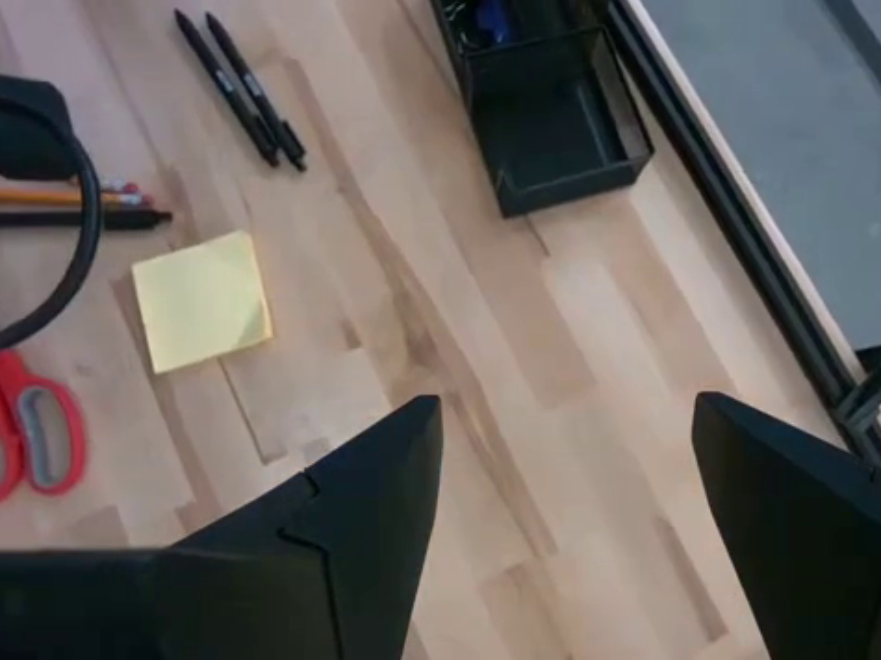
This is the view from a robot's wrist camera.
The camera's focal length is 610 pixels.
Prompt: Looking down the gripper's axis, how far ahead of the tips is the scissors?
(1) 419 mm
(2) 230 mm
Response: 2

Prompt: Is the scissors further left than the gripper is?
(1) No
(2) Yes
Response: 2

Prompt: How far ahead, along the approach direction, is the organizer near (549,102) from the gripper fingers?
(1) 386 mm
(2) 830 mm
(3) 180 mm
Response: 1

